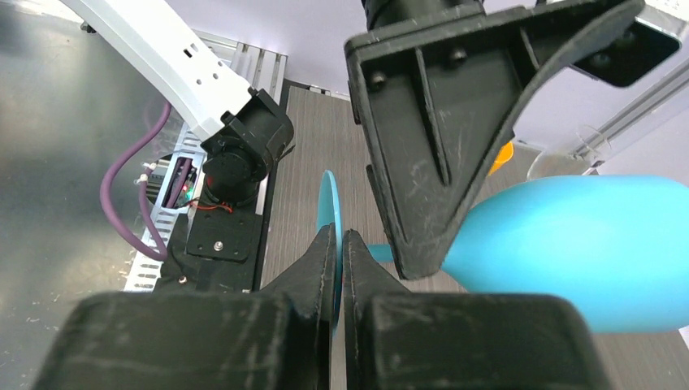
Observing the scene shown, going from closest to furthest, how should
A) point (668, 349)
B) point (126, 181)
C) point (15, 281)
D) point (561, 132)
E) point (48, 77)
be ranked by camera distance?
point (15, 281) → point (126, 181) → point (48, 77) → point (668, 349) → point (561, 132)

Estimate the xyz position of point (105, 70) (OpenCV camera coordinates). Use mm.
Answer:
(-350, -182, 504)

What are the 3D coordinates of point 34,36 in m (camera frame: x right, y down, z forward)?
(-0.444, -0.228, 0.496)

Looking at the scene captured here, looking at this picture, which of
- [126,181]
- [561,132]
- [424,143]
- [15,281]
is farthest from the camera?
[561,132]

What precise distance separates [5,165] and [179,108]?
0.233 meters

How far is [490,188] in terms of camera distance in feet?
2.096

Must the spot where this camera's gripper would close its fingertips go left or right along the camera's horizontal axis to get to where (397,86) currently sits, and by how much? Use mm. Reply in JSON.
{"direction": "right", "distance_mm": 23}

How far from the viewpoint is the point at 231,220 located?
433mm

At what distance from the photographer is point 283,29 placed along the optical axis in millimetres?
614

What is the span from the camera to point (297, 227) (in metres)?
0.469

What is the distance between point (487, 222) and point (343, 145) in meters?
0.435

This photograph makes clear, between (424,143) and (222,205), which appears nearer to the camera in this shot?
(424,143)

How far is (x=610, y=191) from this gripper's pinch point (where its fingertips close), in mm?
122

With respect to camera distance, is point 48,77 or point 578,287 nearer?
point 578,287

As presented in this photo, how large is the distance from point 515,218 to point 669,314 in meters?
0.074

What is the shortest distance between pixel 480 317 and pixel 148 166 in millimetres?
486

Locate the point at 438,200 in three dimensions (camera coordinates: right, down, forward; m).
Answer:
(0.033, 0.002, 0.128)

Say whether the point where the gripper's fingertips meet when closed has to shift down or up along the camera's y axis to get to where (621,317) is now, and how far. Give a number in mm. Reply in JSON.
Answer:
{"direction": "down", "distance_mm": 35}

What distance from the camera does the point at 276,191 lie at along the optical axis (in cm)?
49.0

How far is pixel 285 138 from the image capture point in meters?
0.381

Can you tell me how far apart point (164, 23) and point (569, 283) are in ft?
1.171

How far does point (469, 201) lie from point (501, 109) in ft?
0.120

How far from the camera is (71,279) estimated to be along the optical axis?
0.350 m

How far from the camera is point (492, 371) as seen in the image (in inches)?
1.18

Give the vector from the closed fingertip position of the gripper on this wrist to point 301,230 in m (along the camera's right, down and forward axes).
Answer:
(-0.056, 0.029, 0.319)

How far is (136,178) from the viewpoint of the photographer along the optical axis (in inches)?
16.98

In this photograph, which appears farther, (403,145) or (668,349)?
(668,349)
